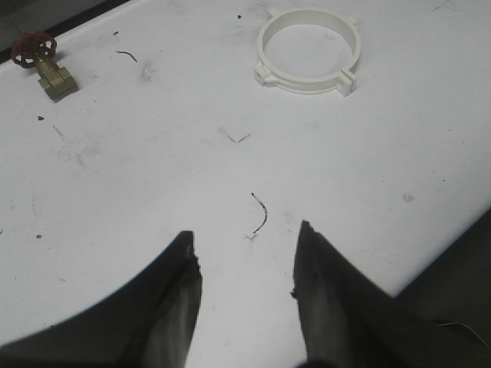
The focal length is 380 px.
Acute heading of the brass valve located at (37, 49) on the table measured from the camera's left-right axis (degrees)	47
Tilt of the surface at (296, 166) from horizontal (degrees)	0
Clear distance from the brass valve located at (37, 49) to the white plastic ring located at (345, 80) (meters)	0.206
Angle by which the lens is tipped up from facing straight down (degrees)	27
